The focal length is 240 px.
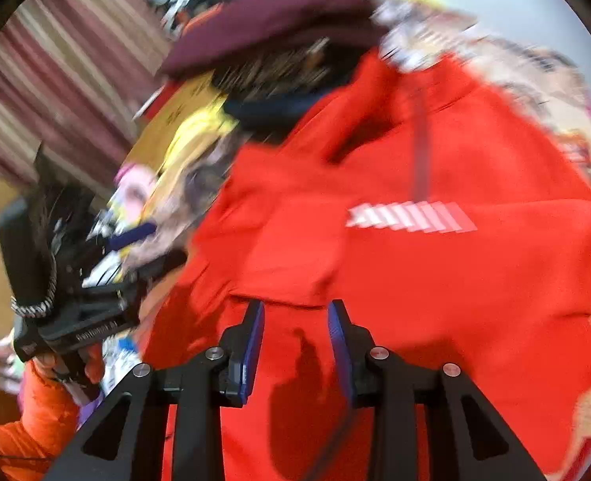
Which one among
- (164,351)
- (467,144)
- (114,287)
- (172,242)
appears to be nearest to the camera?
(114,287)

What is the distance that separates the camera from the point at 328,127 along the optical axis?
0.229 metres

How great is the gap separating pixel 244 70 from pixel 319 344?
0.328m

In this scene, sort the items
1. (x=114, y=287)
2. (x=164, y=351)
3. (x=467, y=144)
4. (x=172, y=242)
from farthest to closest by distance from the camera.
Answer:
(x=172, y=242), (x=164, y=351), (x=467, y=144), (x=114, y=287)

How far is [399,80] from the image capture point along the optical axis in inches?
9.42

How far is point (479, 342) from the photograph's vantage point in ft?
0.378

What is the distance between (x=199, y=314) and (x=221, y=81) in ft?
1.025

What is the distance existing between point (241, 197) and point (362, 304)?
0.215m

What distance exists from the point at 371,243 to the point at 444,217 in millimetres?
67

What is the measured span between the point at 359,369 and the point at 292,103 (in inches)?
11.79

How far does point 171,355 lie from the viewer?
0.721ft

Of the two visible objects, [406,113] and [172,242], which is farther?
[172,242]

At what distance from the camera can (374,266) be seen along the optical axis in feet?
0.595

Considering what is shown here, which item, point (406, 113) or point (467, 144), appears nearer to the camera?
point (467, 144)

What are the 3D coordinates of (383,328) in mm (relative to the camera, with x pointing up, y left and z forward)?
(-61, -62, 155)

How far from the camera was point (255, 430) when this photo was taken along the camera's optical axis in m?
0.148

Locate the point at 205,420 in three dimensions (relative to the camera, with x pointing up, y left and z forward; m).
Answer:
(-0.047, 0.023, 0.047)

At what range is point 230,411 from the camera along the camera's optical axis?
165 millimetres

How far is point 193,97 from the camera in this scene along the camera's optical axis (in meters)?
0.647

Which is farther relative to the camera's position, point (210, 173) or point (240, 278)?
point (210, 173)

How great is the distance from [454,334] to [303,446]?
13.1cm

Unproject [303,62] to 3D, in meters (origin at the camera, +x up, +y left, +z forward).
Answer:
(0.206, -0.010, 0.227)

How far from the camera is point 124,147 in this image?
1176 millimetres
